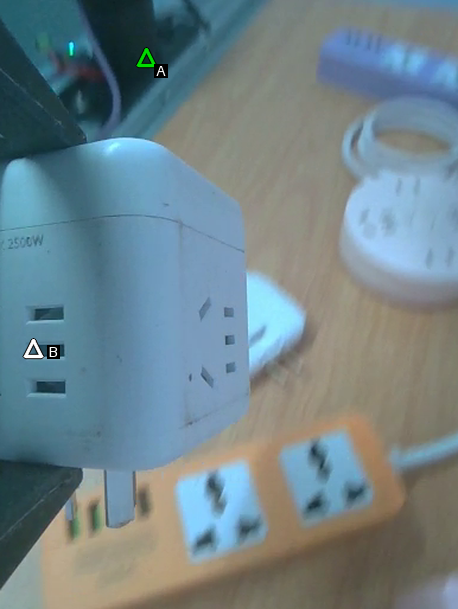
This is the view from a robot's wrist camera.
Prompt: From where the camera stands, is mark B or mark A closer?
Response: mark B

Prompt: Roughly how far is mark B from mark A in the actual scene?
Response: 17.3 inches

